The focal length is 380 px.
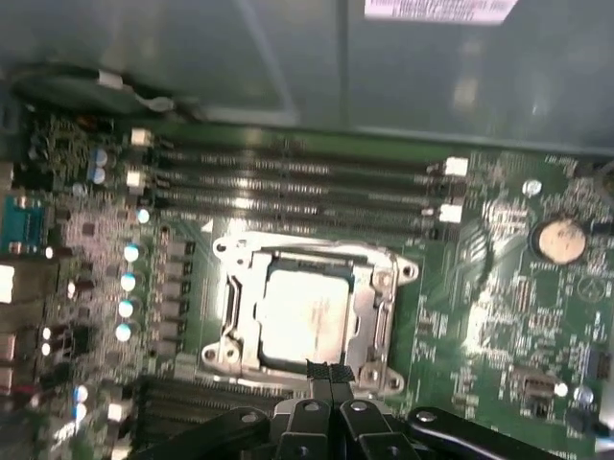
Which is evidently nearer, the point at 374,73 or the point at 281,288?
the point at 374,73

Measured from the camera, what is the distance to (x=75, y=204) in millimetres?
206

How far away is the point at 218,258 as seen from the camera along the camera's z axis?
0.20 metres

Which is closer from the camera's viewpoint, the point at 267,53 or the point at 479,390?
the point at 267,53

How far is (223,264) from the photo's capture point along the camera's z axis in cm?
19.7

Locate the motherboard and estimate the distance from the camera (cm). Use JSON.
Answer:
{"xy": [480, 317], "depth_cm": 18.4}

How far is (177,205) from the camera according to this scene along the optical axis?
0.20 metres

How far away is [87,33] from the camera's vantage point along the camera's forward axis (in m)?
0.12

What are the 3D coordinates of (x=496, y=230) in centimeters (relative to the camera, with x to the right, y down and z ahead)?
(9.2, -0.2, 18.2)

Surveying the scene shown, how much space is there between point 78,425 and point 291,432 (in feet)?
0.58

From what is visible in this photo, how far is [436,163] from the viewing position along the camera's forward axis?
182 mm

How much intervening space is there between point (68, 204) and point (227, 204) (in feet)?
0.30

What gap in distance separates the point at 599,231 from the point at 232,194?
17.8cm

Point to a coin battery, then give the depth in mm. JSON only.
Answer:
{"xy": [561, 241], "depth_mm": 174}

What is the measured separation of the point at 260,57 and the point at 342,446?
4.68 inches

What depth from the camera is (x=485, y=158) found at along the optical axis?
182mm

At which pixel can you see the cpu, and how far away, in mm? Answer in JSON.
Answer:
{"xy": [302, 317], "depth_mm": 185}

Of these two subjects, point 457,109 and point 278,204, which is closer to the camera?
point 457,109

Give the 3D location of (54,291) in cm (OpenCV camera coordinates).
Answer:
(-13.8, 3.1, 20.6)

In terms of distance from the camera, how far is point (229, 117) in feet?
0.64
